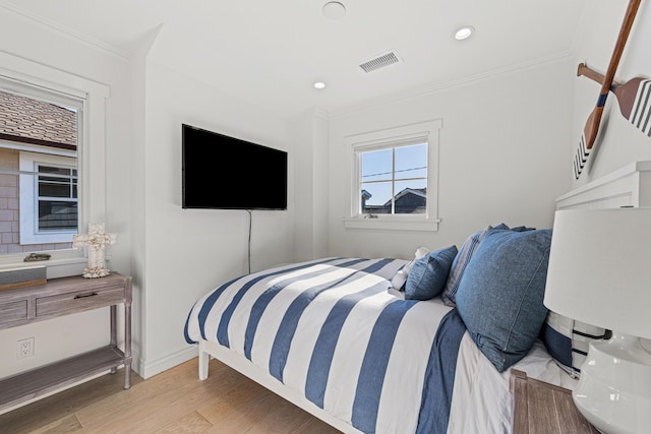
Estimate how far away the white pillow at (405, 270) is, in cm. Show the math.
Edge pixels: (424, 246), (393, 289)
Real size ~ 30.0 cm
Apparent size = sqrt((424 - 393)**2 + (289 - 246)**2) = 53 px
Focal length ~ 290 px
Depth = focal length * real size / apparent size = 290 * 30.0 / 53 = 164.2 cm
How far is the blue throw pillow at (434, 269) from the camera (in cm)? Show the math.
Edge pixels: (456, 246), (405, 299)
Real size ~ 36.6 cm
Apparent size = sqrt((456 - 405)**2 + (299 - 246)**2) = 74 px
Depth = focal length * real size / apparent size = 290 * 36.6 / 74 = 143.4 cm
